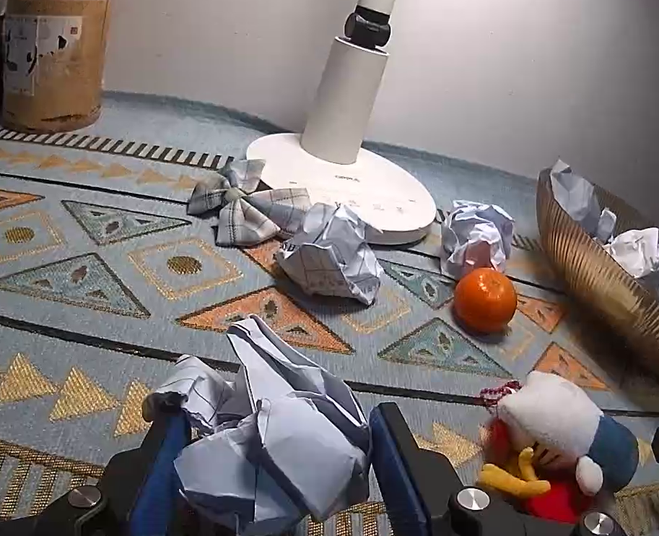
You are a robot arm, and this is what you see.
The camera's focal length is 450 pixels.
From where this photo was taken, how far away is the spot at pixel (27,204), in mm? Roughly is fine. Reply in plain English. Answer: Seen from the camera, the spot at pixel (27,204) lies at a depth of 229 mm.
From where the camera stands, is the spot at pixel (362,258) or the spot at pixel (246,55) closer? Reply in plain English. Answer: The spot at pixel (362,258) and the spot at pixel (246,55) differ in depth, and the closer of them is the spot at pixel (362,258).
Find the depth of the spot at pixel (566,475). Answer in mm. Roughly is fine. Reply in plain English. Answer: Measured from the camera, the spot at pixel (566,475) is 166 mm away.
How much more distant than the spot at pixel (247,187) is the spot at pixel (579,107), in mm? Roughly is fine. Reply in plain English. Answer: With the spot at pixel (247,187) set to zero depth, the spot at pixel (579,107) sits at 141 mm.
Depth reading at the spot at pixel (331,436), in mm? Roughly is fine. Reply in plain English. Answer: Seen from the camera, the spot at pixel (331,436) lies at a depth of 104 mm.
